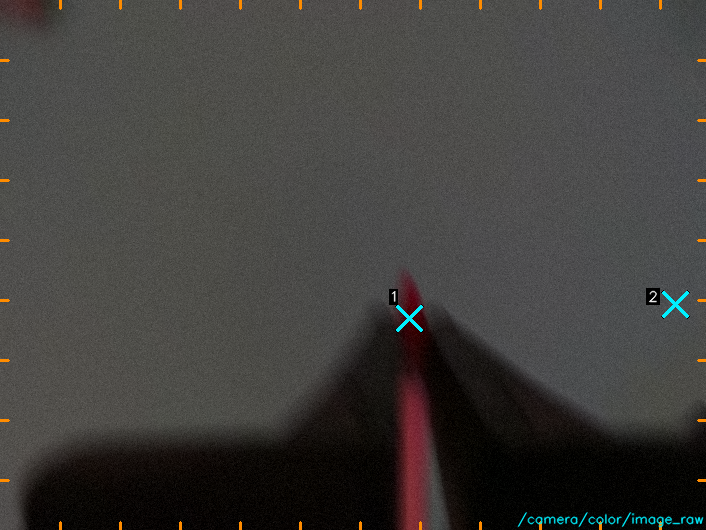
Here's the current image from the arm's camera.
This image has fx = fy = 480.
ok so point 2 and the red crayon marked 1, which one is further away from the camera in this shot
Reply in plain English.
I'd go with point 2.
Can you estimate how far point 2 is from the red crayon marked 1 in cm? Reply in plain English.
About 19.6 cm.
